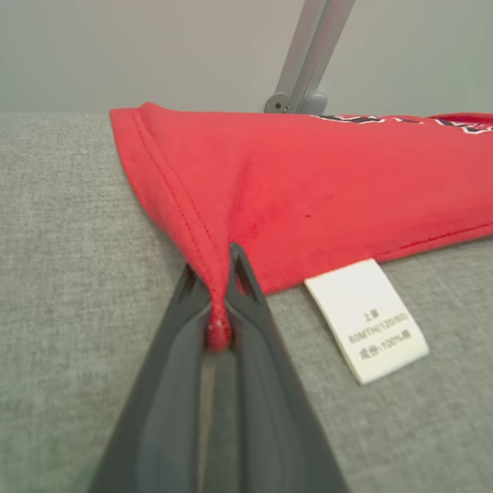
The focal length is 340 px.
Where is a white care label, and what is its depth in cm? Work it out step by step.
Location: (368, 320)
Edge pixels: (341, 267), (396, 370)
Span in the image = sqrt((396 - 341)^2 + (370 - 267)^2) = 117 px
True span: about 3.4 cm
Distance from the camera = focal length * true span / span in the image = 340 * 3.4 / 117 = 9.9 cm
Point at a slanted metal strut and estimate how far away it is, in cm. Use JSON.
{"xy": [313, 48], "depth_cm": 45.2}
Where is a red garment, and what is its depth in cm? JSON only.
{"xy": [347, 185], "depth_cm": 13.6}
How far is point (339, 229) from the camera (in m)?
0.121
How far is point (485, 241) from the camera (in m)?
0.136
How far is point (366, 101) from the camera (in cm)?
53.9
